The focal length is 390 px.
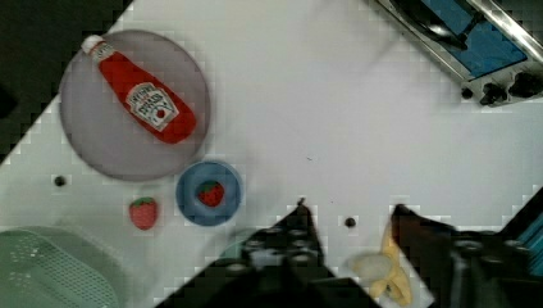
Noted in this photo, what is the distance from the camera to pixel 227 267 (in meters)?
0.111

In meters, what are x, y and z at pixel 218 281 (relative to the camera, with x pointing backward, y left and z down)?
(-0.106, 0.015, 0.035)

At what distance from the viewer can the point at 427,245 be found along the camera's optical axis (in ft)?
0.430

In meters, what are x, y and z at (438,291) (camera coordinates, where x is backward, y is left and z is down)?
(-0.123, -0.050, 0.043)

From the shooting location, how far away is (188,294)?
4.05 inches

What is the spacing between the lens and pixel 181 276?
574 mm

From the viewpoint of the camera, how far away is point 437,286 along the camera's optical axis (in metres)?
0.123

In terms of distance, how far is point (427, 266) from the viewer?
13.2 cm

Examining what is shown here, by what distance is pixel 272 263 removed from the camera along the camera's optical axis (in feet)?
0.370

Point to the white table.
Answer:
(357, 109)

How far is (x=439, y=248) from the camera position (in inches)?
4.81
